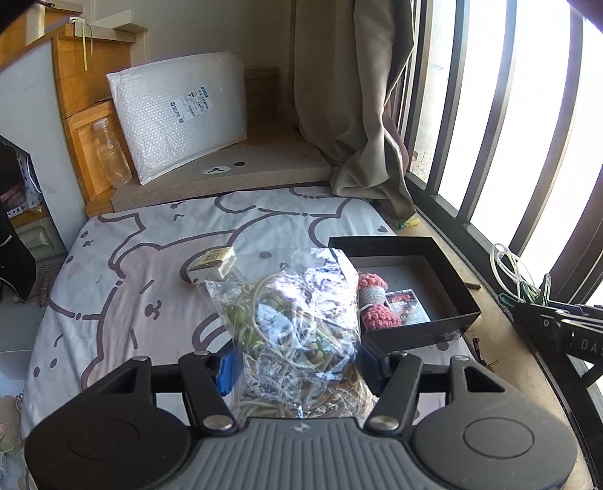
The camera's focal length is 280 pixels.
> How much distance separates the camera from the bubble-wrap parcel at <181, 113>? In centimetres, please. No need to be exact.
61 cm
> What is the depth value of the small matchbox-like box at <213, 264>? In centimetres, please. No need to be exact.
40 cm
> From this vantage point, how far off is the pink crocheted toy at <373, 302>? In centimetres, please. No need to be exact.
38 cm
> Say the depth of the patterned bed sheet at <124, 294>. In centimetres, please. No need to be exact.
41 cm
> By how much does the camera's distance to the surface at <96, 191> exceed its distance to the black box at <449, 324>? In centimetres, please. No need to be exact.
22 cm
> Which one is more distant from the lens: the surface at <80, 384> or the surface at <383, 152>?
The surface at <383, 152>
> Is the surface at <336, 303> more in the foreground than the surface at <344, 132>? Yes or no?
Yes
